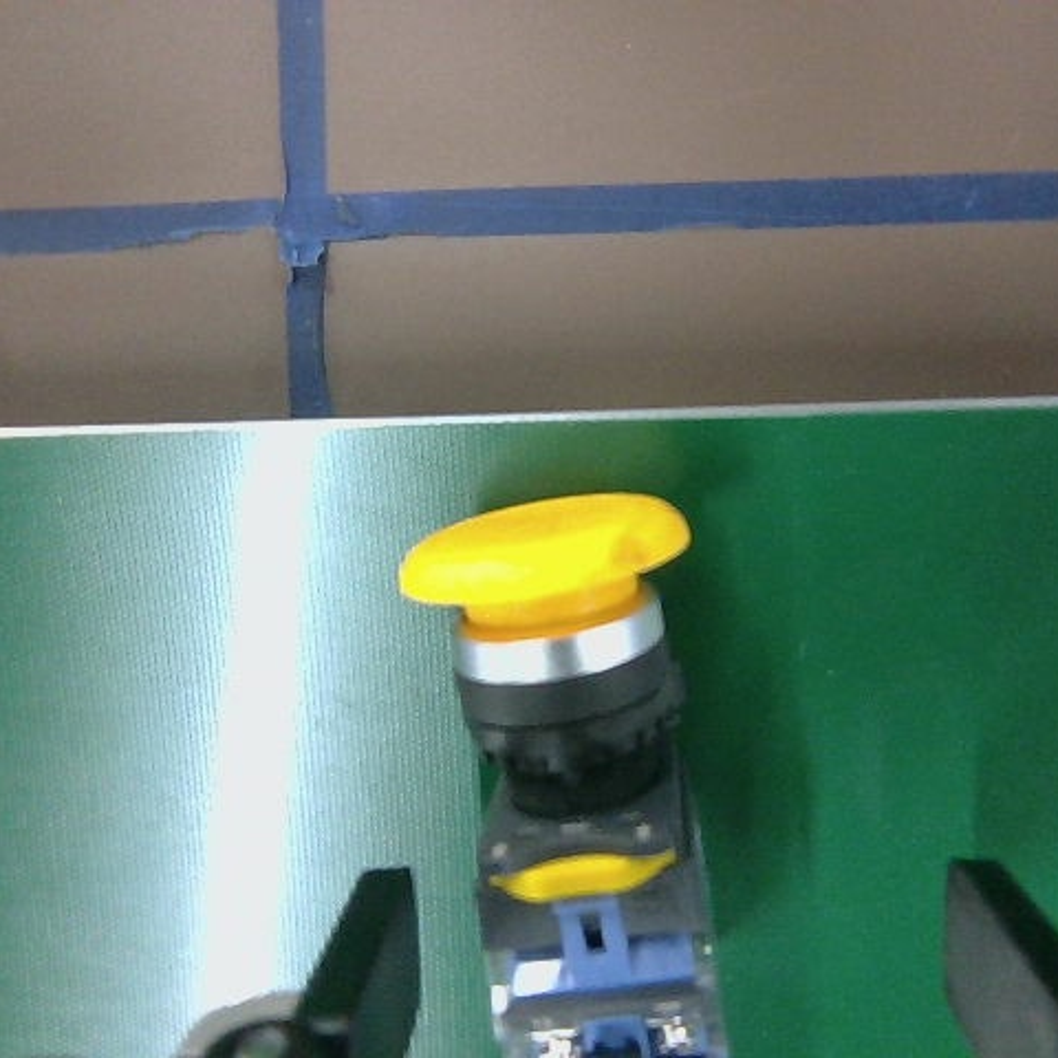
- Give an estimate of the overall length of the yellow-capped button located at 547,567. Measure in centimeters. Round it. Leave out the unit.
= 4
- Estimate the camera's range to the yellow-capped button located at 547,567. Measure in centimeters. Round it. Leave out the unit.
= 14
